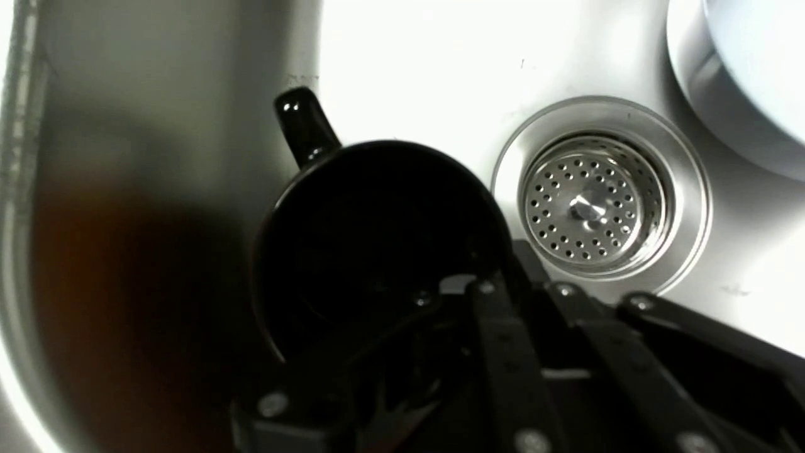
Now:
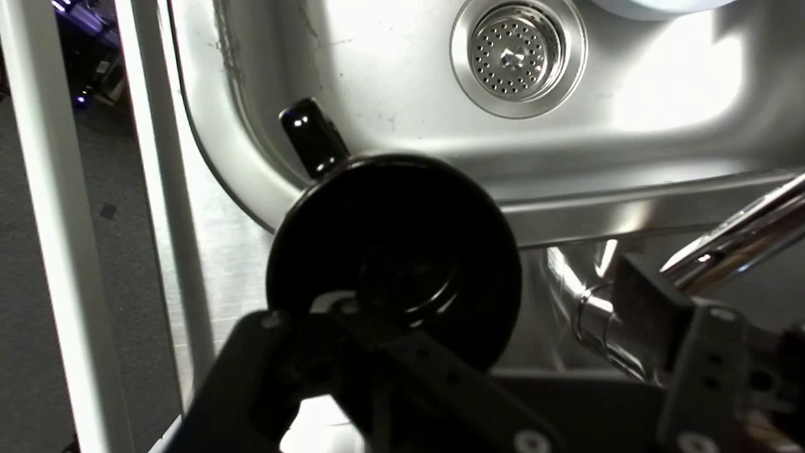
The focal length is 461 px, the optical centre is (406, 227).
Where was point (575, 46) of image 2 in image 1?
[692, 206]
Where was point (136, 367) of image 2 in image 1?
out of view
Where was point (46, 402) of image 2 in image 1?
out of view
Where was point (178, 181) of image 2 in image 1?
out of view
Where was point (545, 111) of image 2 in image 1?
hidden
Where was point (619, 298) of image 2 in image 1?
on the gripper
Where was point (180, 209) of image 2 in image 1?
out of view
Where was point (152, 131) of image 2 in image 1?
out of view
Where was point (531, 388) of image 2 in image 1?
on the gripper
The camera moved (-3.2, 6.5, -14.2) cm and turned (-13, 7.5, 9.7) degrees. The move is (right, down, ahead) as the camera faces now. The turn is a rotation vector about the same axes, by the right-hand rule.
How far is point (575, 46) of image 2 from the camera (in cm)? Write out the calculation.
In image 1: (692, 206)
Lens distortion: small
Without the rotation = (692, 206) rotated by (13, -7.5, -9.7) degrees = (609, 61)
Shift in x = 609 - 575 = 34 px
Pixels from centre = 609 - 406 = 203 px
Depth = (focal length · move right - pixels from centre · move ahead) / shift = (461 · (-3.2) - 203 · (-14.2)) / 34 = (-1475.2 - (-2882.6)) / 34 = 1407.4 / 34 = 41.4 cm
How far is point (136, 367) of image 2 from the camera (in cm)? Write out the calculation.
In image 1: out of view, so can't triangulate
Estimated depth ≈ 121.4 cm
